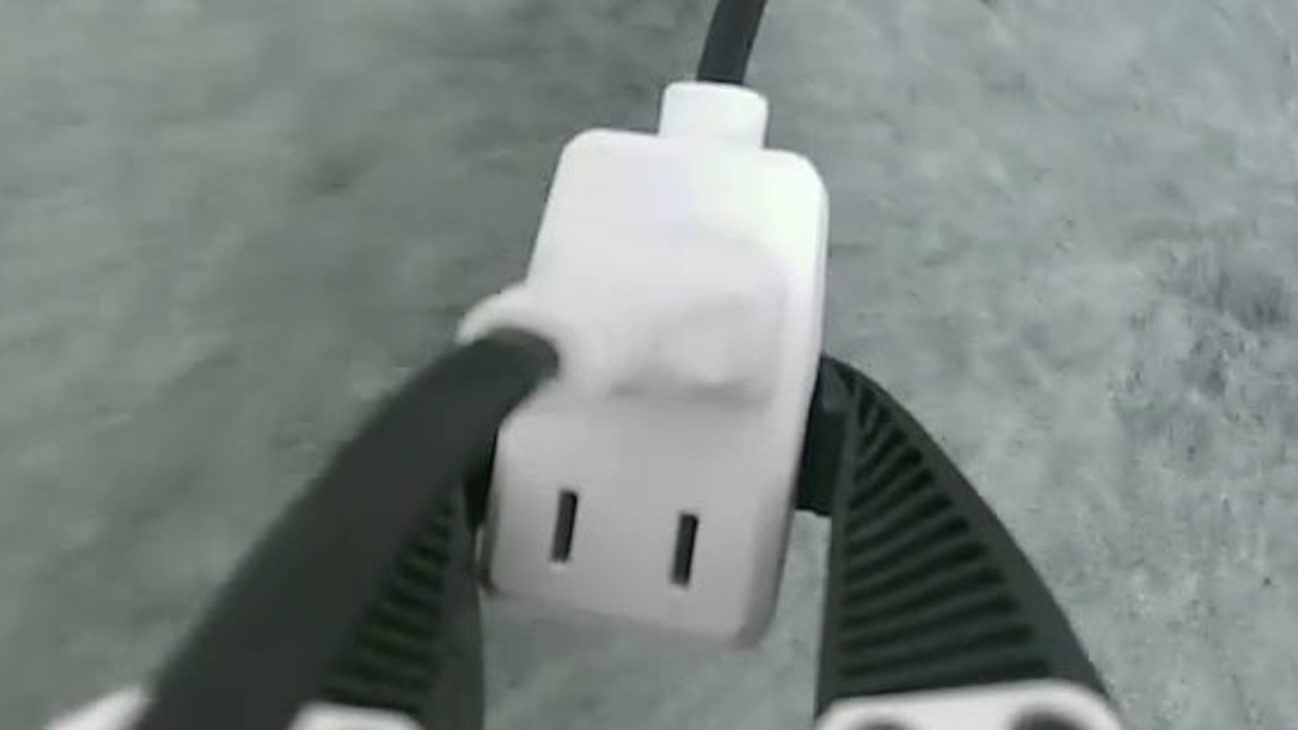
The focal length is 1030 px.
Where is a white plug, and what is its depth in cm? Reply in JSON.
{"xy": [646, 471], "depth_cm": 10.6}
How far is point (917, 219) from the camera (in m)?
0.196
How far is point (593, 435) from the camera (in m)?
0.106
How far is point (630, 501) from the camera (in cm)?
10.5
